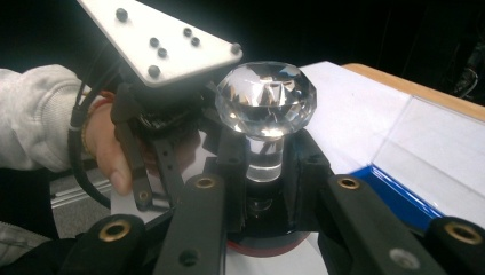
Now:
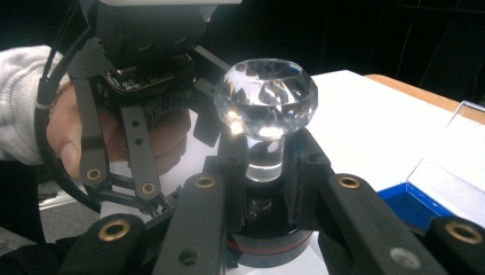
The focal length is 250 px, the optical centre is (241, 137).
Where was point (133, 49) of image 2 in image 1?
moved
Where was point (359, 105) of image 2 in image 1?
[338, 97]
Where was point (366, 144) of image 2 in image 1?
[343, 133]
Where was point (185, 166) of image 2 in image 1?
hidden
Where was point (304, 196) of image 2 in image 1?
on the gripper
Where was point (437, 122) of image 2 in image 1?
[406, 108]
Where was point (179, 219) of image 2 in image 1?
on the gripper
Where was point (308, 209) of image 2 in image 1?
on the gripper
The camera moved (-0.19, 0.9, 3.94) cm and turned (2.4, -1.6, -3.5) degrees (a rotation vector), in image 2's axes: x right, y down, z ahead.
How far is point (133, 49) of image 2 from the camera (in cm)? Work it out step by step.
In image 1: it moved, so can't triangulate
Estimated depth ≈ 12.6 cm
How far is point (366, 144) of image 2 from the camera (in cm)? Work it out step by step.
In image 1: (343, 133)
Lens distortion: small
With the camera's turn undone = (343, 133) rotated by (-2.4, 1.6, 3.5) degrees = (351, 150)
Shift in x = 351 - 366 = -15 px
Pixels from centre = 351 - 241 = 110 px
Depth = (focal length × move right - pixels from centre × move ahead) / shift = (250 × (-0.19) - 110 × 3.94) / (-15) = (-47.5 - 433.4) / (-15) = -480.9 / (-15) = 32.1 cm
